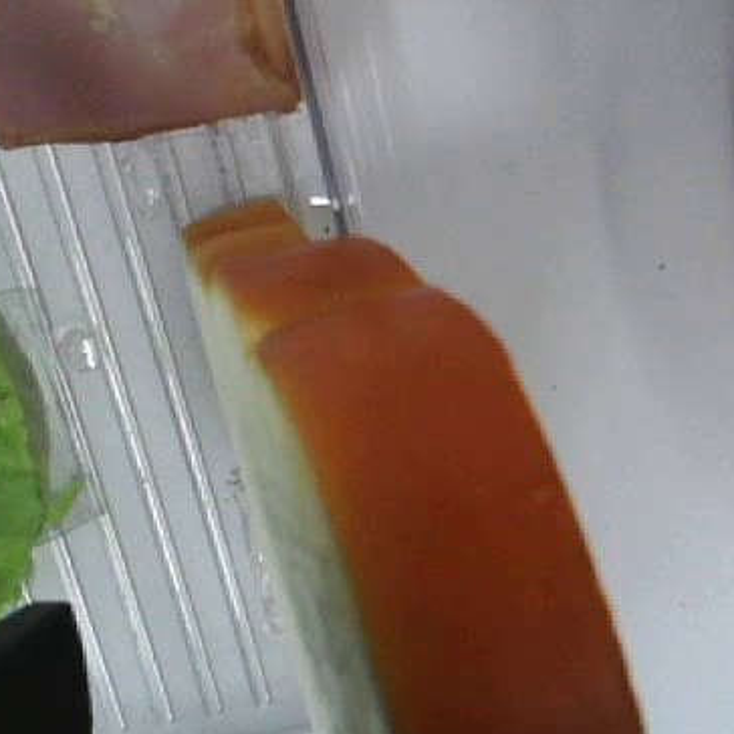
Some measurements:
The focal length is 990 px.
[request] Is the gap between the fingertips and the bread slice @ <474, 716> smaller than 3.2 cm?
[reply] no
